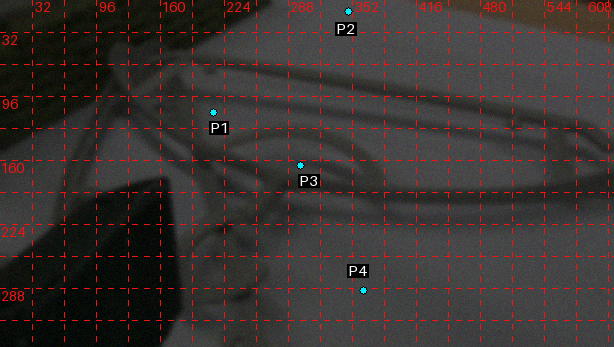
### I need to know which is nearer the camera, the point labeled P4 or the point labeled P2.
the point labeled P4

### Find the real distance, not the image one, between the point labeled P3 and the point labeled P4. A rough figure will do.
113mm

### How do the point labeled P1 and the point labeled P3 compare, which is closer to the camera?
the point labeled P3

